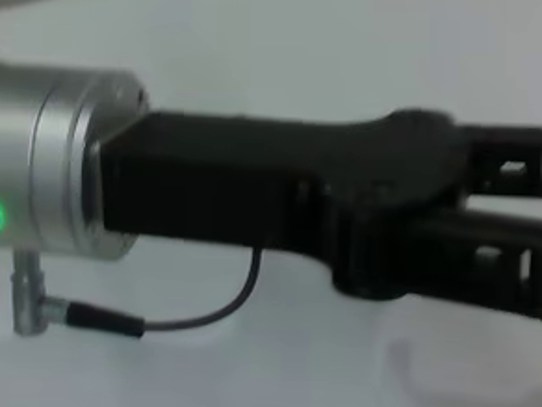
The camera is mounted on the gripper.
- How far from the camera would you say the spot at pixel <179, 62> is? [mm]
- 617mm.
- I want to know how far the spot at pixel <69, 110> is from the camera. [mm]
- 323mm.
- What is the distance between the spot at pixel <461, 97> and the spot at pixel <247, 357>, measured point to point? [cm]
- 18.8cm.
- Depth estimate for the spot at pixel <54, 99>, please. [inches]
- 12.9in.
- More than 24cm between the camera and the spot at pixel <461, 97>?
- Yes.
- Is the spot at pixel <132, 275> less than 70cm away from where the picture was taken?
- Yes.
